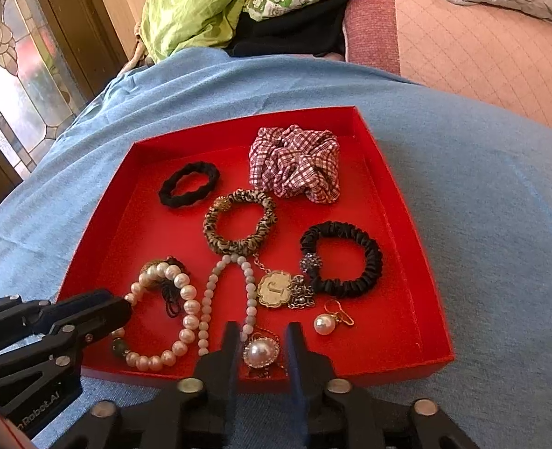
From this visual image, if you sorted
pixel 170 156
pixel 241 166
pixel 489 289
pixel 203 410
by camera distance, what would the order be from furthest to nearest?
pixel 170 156 > pixel 241 166 > pixel 489 289 > pixel 203 410

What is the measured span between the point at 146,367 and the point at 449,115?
405 mm

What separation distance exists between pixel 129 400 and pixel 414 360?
0.168 metres

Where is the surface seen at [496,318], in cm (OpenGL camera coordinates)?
(14.0, -5.3, -13.4)

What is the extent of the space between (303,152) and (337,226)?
0.226ft

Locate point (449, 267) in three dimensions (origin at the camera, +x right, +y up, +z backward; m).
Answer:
(0.117, -0.025, -0.166)

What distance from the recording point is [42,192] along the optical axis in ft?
1.026

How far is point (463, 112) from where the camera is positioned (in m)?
0.305

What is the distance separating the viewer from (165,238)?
0.218 metres

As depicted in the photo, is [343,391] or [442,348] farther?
[442,348]

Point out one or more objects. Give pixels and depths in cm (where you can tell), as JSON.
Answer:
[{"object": "tray", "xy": [406, 261], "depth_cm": 16.3}, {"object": "pearl brooch", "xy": [261, 353], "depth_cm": 13.8}, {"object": "pearl bracelet", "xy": [172, 308]}, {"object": "gold pendant", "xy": [274, 289], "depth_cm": 17.0}, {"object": "single pearl earring", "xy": [326, 323], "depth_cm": 14.6}]

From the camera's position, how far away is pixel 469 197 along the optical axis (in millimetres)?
203

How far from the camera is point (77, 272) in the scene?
176mm

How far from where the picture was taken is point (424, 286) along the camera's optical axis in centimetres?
13.5

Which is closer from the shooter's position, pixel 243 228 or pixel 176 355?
pixel 176 355

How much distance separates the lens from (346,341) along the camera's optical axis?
145 mm

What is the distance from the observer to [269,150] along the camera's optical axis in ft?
0.747

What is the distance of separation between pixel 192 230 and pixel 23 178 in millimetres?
870
